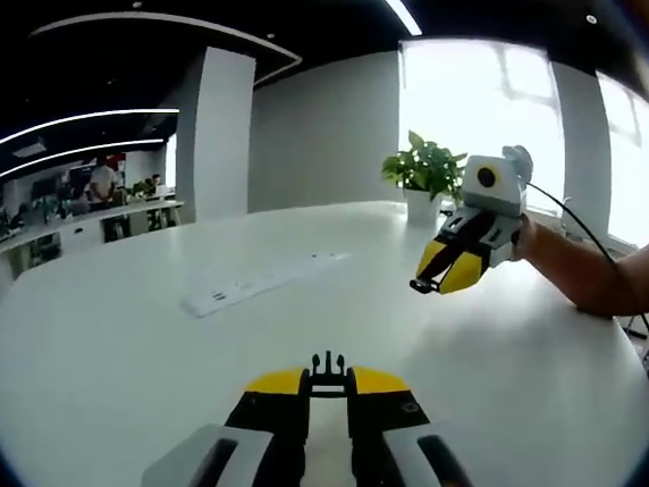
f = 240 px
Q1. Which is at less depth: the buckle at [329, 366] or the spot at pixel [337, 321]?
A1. The buckle at [329, 366].

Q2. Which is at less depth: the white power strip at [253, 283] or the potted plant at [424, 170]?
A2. The white power strip.

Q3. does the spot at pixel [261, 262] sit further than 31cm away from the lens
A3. Yes.

